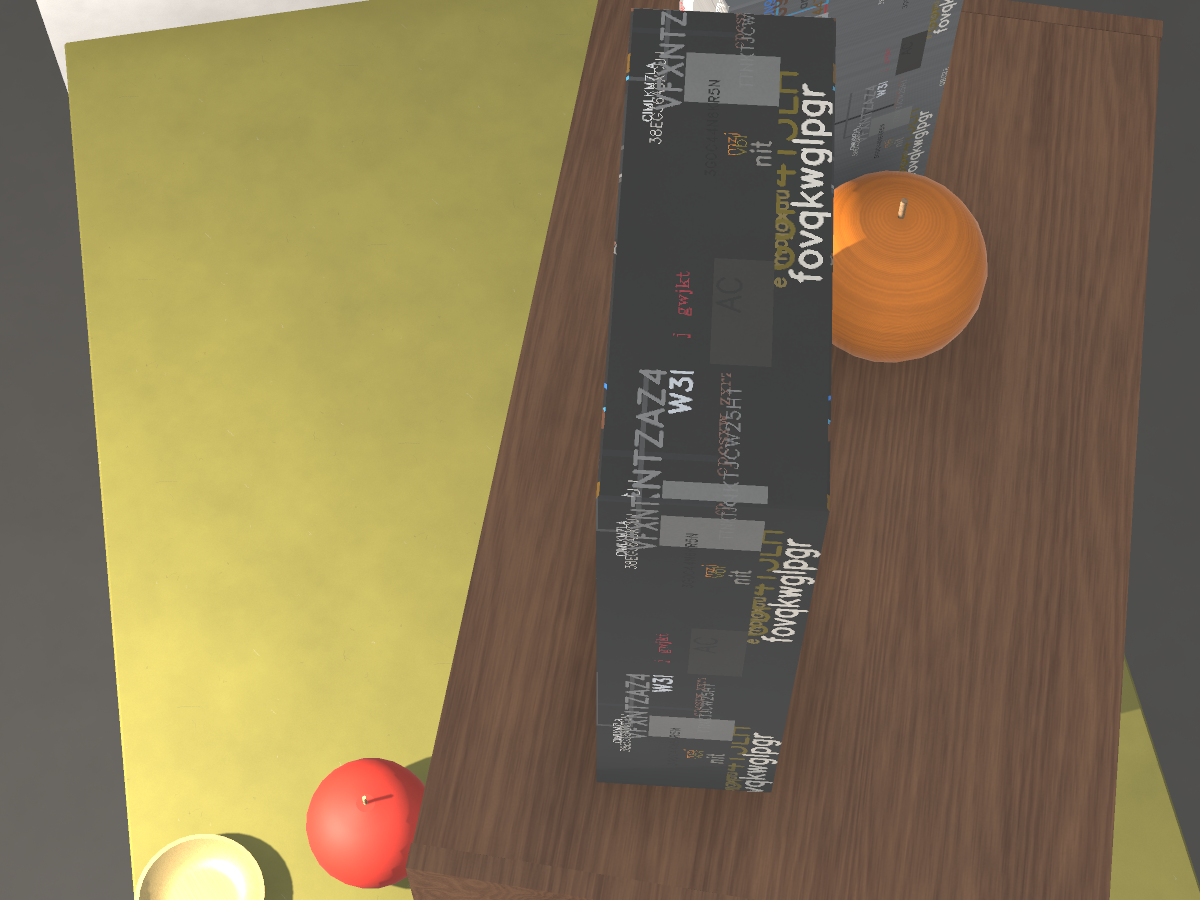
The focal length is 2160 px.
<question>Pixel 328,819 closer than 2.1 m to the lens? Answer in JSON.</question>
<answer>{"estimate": true}</answer>
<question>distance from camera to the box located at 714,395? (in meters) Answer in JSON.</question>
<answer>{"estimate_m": 0.60}</answer>
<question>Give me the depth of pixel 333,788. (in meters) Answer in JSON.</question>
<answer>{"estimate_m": 1.38}</answer>
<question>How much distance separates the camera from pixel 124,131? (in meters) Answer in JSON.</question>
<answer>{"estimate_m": 1.72}</answer>
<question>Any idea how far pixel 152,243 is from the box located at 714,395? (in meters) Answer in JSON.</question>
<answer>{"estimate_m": 1.15}</answer>
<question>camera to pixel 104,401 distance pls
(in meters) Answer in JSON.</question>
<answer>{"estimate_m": 1.60}</answer>
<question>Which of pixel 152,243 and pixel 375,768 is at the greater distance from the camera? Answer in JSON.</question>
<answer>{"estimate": "pixel 152,243"}</answer>
